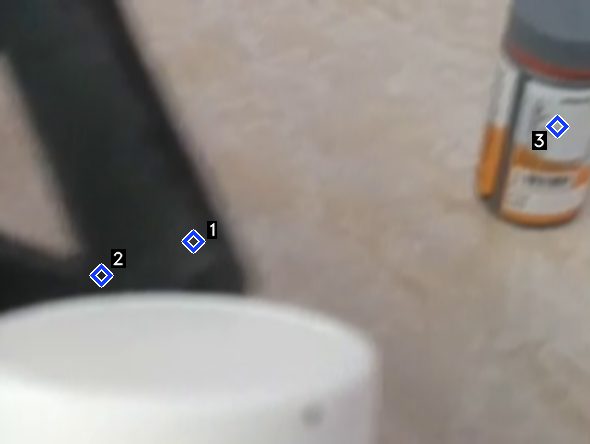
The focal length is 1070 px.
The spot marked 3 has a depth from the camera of 18.0 inches.
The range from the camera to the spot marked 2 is 3.5 inches.
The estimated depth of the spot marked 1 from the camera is 3.3 inches.
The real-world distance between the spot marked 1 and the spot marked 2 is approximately 0.4 inches.
